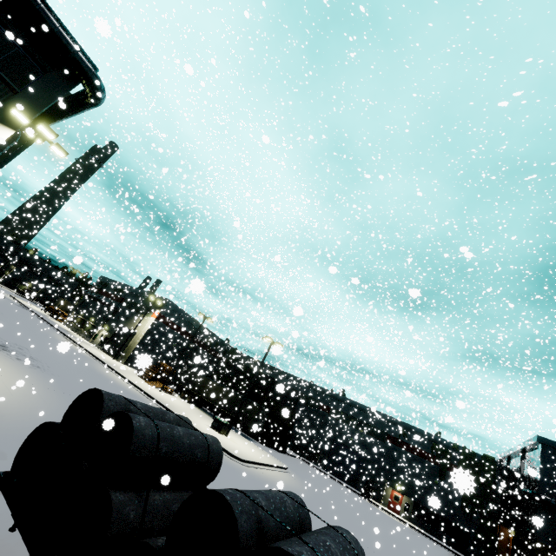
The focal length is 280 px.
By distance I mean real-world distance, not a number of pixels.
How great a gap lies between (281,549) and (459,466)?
4606 cm

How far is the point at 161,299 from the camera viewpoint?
4409cm

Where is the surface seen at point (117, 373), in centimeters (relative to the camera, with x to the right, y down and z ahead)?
(-1708, 1014, 2962)

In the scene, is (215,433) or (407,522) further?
(407,522)

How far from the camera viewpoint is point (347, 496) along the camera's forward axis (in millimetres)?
30875

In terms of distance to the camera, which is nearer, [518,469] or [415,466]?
[415,466]

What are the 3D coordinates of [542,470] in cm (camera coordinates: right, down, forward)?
(3128, 2276, 3288)

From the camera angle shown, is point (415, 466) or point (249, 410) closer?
point (249, 410)

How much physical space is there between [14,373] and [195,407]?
81.0ft

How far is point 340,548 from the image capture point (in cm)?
324

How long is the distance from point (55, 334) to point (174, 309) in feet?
49.2

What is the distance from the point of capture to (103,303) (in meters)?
48.2

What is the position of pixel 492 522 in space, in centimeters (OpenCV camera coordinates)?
(2470, 2820, 3206)

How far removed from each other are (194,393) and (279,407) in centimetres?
1174

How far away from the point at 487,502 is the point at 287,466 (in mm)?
26150

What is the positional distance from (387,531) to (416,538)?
7.83 m

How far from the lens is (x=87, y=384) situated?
63.1 feet

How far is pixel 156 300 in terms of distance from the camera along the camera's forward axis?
136 ft

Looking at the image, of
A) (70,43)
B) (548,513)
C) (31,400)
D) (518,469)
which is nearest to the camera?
(31,400)

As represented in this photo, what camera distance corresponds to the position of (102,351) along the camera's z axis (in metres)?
40.9

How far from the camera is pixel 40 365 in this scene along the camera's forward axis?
17766 millimetres

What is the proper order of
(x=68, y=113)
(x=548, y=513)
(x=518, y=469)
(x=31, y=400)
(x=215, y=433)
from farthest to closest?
(x=518, y=469)
(x=548, y=513)
(x=215, y=433)
(x=68, y=113)
(x=31, y=400)

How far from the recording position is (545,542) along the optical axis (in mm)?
29891
